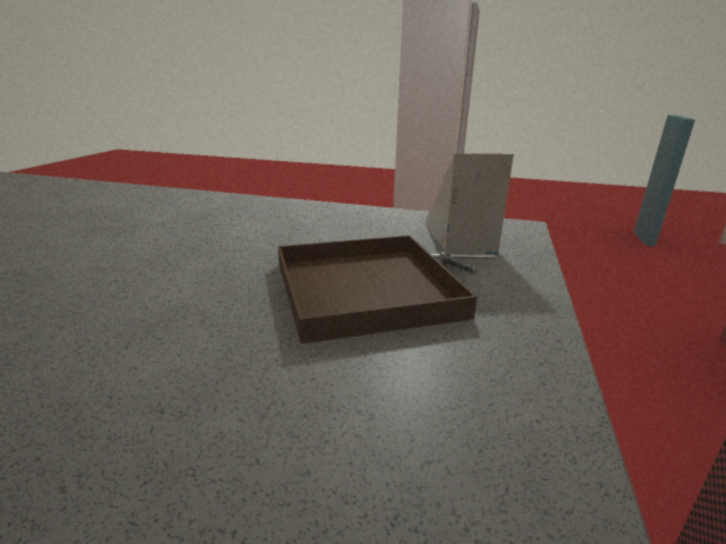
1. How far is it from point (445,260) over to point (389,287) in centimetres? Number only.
8.6
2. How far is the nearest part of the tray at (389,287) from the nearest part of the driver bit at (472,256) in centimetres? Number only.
1.6
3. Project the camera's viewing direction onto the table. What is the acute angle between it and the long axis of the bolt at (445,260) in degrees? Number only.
39
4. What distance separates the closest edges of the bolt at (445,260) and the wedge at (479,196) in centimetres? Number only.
1.7
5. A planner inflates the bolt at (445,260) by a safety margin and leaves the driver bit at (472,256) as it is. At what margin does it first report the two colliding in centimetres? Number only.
0.9
